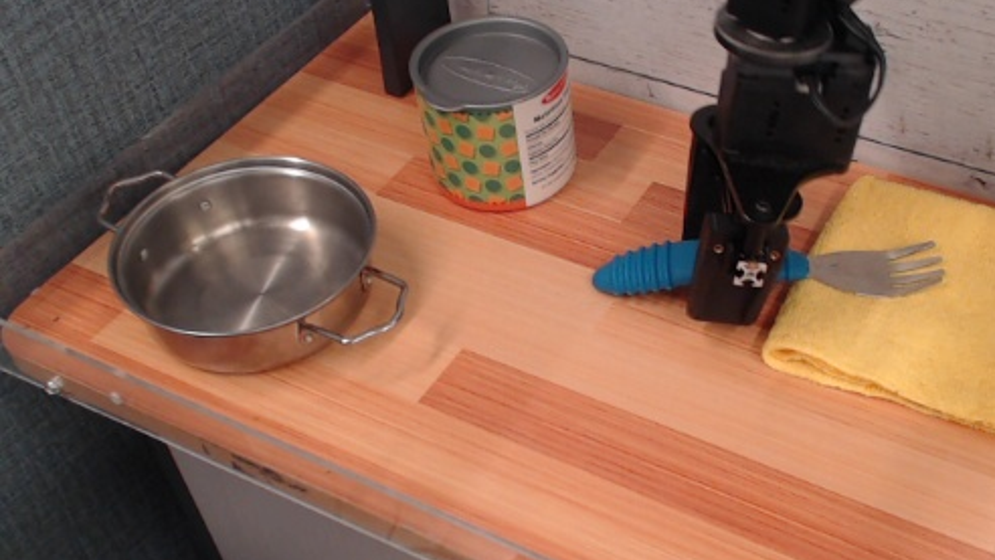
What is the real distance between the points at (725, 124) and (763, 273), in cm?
5.5
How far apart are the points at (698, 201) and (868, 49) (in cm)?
11.2
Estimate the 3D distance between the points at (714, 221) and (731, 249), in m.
0.012
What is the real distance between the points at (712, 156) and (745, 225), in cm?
7.1
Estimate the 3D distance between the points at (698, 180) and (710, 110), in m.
0.030
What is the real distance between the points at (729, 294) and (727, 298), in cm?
0.2
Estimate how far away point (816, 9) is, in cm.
40.7
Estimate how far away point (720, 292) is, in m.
0.459
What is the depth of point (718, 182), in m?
0.498
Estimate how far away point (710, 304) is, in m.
0.464
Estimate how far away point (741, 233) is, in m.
0.429
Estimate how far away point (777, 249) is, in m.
0.434
